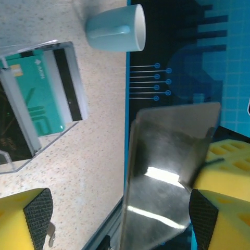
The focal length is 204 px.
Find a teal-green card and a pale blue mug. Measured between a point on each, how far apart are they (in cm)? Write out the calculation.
Teal-green card: pixel (39, 96), depth ≈ 20.6 cm
Pale blue mug: pixel (118, 26), depth ≈ 35.7 cm
Difference in the image plane ≈ 16.6 cm
Depth difference = 35.7 - 20.6 = 15.1 cm
Straight-line distance = √(difference in the image plane² + depth difference²) = √(16.6² + 15.1²) = 22.4 cm
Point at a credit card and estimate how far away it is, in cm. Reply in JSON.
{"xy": [170, 172], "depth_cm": 10.4}
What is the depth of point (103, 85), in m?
0.50
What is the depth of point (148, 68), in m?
0.70
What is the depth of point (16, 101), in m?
0.17
